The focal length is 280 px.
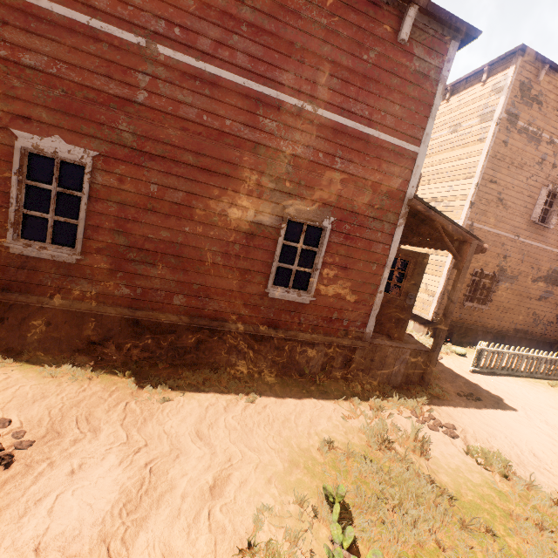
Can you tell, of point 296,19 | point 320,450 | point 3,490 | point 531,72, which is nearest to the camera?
point 3,490

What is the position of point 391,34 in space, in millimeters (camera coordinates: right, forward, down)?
(1971, 4871, -4270)

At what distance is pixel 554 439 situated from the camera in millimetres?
5812

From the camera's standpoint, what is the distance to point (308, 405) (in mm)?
4957

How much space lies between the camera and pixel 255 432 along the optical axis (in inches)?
158

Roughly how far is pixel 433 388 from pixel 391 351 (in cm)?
176

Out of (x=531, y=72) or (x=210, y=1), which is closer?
(x=210, y=1)

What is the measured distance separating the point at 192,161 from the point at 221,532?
4.75m

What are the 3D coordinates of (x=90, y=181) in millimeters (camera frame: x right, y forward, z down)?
(-2846, 4207, -1466)

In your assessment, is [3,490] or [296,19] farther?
[296,19]

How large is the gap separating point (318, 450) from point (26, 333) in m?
4.93

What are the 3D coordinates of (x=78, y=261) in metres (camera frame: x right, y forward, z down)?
(-3.17, 4.39, -0.27)

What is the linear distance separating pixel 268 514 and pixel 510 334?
47.5 ft

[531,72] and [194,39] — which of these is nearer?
[194,39]

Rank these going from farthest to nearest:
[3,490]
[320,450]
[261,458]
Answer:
[320,450], [261,458], [3,490]

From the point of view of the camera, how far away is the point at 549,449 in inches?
211

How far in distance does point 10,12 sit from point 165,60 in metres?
1.88

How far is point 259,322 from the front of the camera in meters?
5.38

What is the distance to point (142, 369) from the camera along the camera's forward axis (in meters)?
4.73

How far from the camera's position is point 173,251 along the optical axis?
186 inches

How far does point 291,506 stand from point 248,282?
3295 millimetres

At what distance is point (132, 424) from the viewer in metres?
3.64

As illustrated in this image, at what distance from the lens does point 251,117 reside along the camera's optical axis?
4594mm
